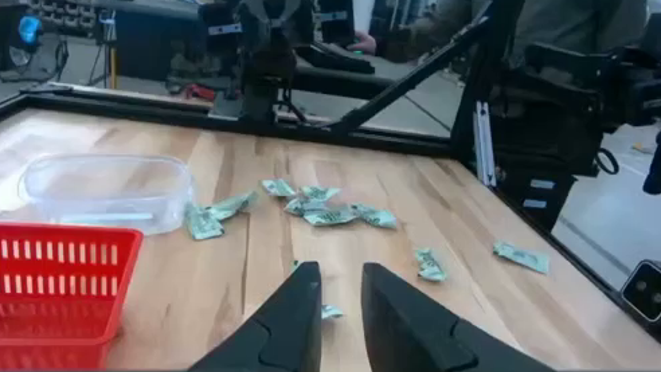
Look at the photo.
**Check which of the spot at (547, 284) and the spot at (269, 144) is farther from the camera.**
the spot at (269, 144)

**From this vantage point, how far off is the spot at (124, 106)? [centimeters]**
67.7 centimeters

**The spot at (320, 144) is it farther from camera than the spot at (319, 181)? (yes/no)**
yes

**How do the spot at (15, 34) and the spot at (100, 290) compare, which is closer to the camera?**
the spot at (100, 290)

